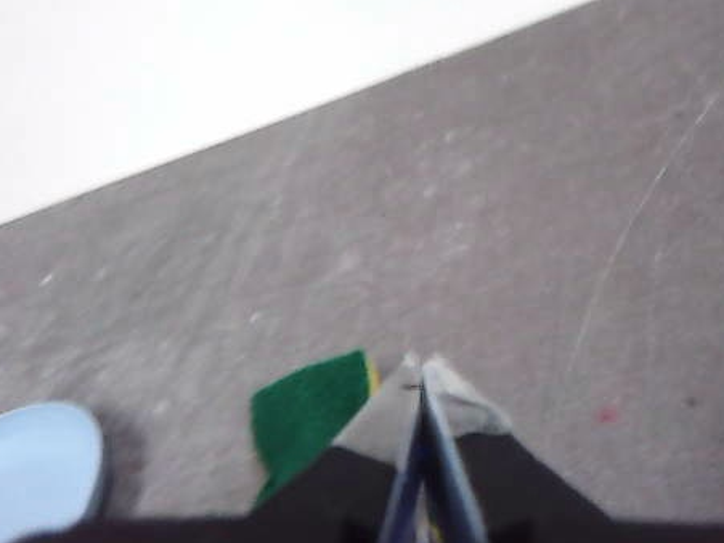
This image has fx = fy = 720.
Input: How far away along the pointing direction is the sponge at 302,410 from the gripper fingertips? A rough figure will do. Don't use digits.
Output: Nineteen centimetres.
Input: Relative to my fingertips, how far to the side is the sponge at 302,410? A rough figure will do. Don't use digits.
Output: Six centimetres left.
